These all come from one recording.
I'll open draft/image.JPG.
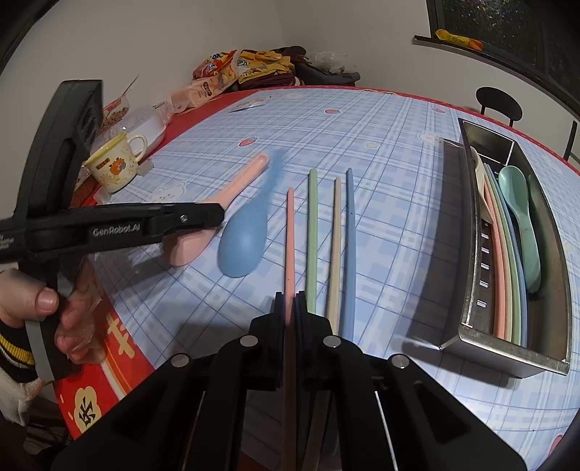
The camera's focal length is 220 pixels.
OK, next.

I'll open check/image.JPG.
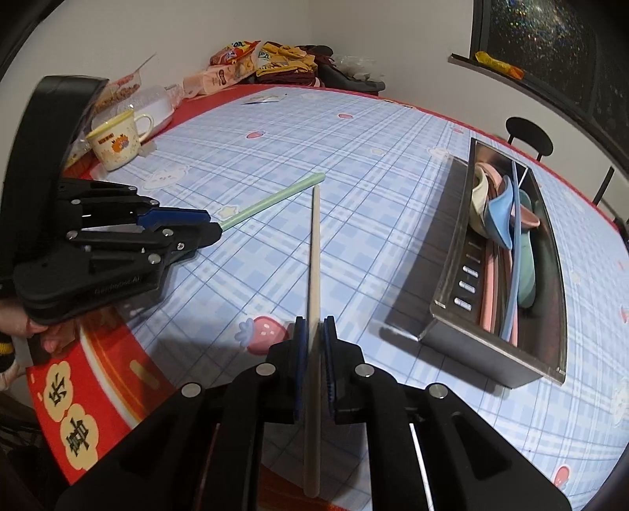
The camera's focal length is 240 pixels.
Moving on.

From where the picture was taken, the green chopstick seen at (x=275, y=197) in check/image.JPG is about 8 inches away.
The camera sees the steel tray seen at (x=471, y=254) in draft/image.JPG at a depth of 3 inches.
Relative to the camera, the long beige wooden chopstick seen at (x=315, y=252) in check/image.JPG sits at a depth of 7 inches.
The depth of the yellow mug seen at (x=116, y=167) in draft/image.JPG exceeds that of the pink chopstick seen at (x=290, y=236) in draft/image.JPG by 5 inches.
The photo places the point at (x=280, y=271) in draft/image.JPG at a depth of 6 inches.
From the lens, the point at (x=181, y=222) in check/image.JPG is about 6 inches away.
